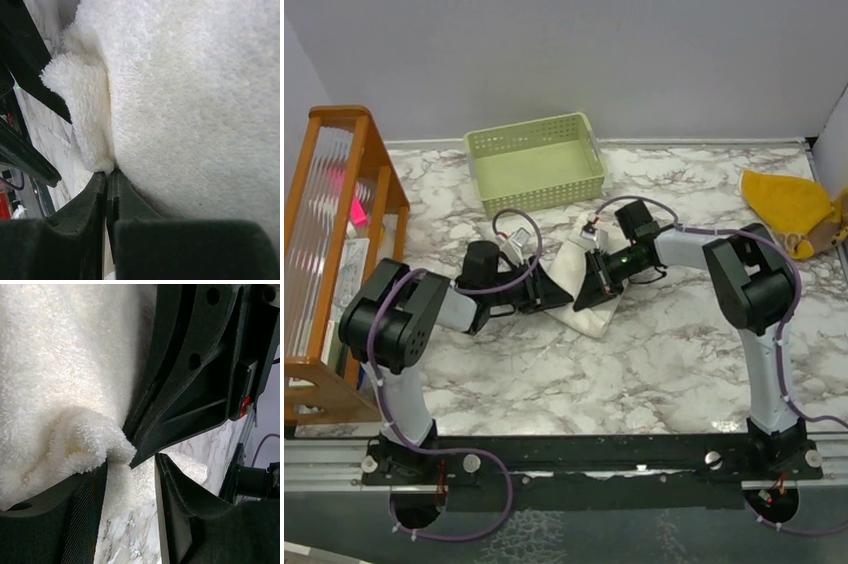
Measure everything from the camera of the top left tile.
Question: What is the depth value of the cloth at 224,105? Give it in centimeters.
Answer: 6.9 cm

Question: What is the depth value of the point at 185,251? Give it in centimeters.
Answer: 3.1 cm

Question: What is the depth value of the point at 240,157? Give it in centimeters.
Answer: 7.0 cm

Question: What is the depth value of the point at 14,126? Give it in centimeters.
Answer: 45.1 cm

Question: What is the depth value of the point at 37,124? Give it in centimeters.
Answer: 32.9 cm

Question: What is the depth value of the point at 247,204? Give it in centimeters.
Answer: 7.2 cm

